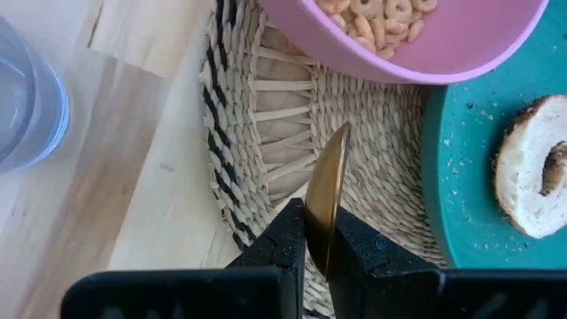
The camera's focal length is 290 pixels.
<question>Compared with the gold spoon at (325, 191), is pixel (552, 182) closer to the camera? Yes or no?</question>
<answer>No</answer>
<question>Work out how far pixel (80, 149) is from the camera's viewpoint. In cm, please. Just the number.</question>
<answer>13.2</answer>
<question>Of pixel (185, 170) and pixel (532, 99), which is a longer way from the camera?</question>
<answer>pixel (532, 99)</answer>
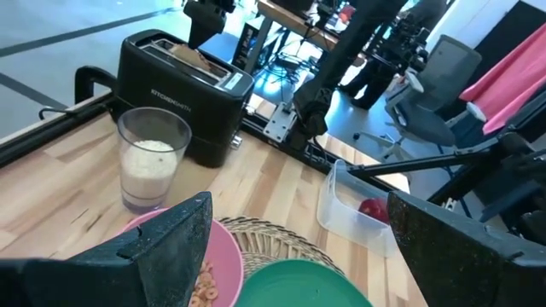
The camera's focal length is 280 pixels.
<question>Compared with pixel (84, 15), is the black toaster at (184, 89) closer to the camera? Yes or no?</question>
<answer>Yes</answer>
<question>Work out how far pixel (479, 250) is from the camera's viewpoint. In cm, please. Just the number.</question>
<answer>6.4</answer>
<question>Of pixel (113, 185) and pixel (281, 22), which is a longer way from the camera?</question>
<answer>pixel (281, 22)</answer>
